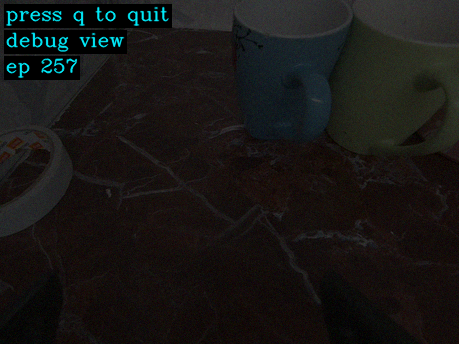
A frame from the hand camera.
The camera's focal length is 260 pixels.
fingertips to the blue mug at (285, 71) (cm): 14
